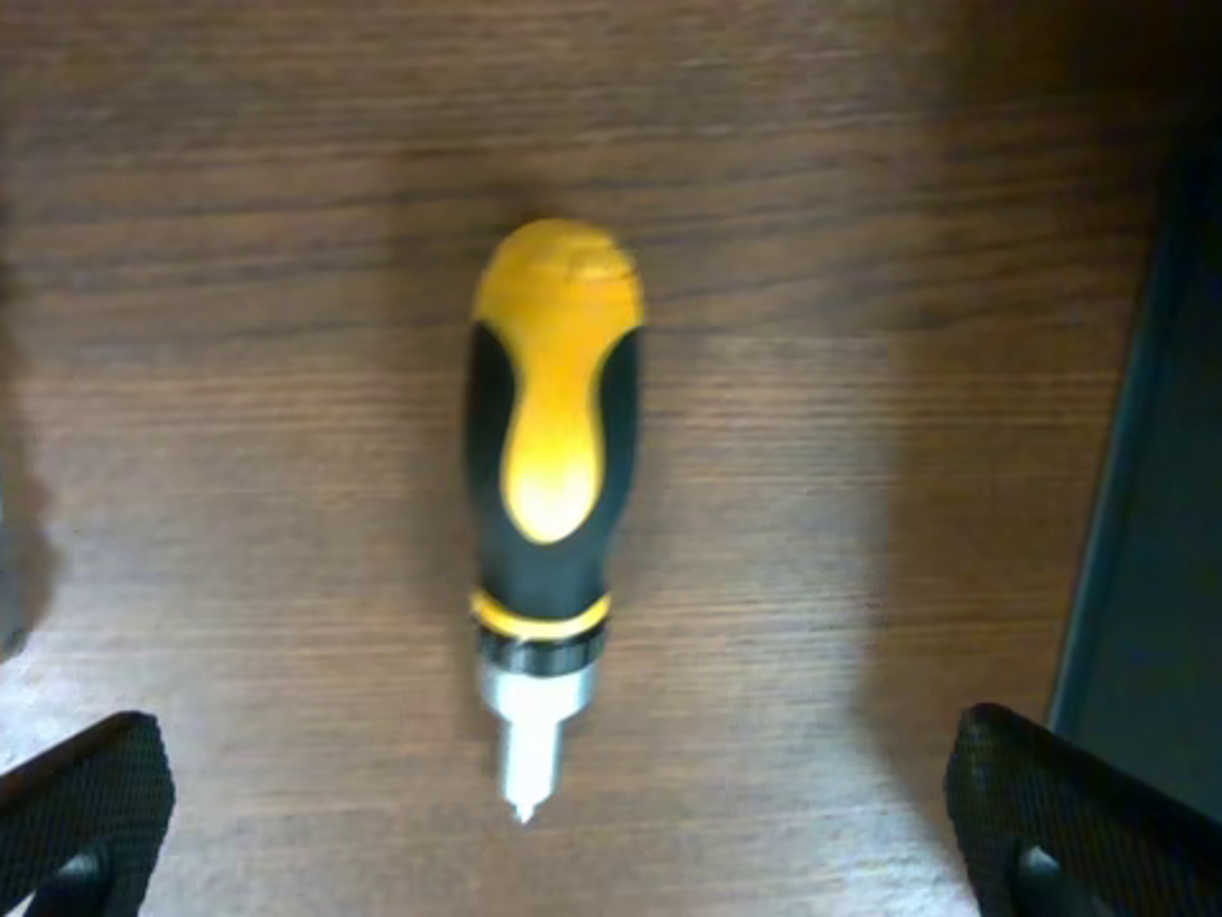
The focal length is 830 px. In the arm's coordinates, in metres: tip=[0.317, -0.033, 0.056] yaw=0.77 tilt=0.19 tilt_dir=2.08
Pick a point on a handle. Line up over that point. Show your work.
Handle: at (558, 294)
Going straight down, the gripper lands at: (545, 596)
Error right in the image: about 0.001 m
Error up in the image: about 0.050 m
Image right, in the arm's axes = (cos(yaw), sin(yaw)) = (cos(0.77), sin(0.77)) = (0.718, 0.696)
Image up, in the arm's axes = (-sin(yaw), cos(yaw)) = (-0.696, 0.718)
Move = error right * image right + error up * image up = 0.001 * (0.718, 0.696) + 0.050 * (-0.696, 0.718) = (-0.034, 0.037) m
Goal = tip + move = (0.317, -0.033) + (-0.034, 0.037) = (0.283, 0.004) m
Length of the move = sqrt((-0.034)^2 + 0.037^2) = 0.050 m
Lined up before moving (within 0.02 m)? 0.050 >= 0.02, so no
